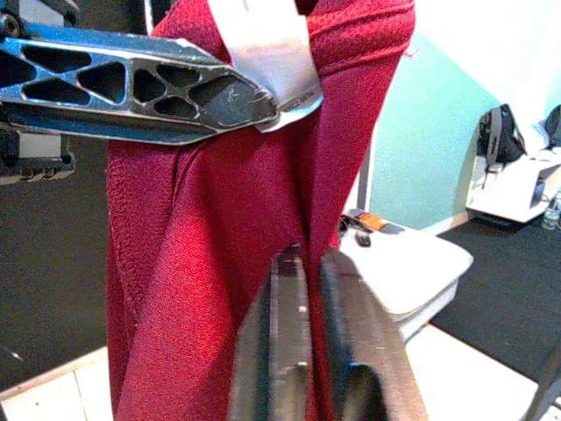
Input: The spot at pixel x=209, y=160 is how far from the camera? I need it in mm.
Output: ~110 millimeters
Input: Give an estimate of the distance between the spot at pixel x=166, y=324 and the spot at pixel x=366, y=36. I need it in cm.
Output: ~9.7 centimeters
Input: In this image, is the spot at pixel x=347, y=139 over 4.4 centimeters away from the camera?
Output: Yes
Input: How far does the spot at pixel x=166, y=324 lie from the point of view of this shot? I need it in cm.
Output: ~10.6 centimeters
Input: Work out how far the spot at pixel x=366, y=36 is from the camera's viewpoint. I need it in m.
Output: ~0.086 meters
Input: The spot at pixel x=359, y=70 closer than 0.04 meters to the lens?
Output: No
